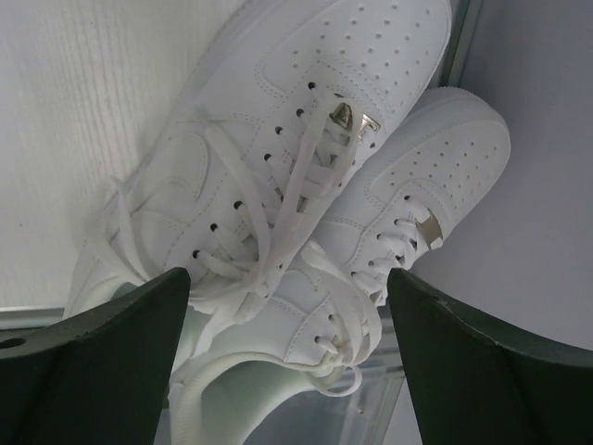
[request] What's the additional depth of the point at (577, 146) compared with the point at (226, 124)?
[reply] 4cm
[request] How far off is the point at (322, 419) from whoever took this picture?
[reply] 41cm
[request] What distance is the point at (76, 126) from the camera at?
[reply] 21cm
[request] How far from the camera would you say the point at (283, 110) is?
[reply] 16cm
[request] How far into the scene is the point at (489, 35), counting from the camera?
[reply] 24cm
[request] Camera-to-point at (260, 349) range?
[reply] 19cm
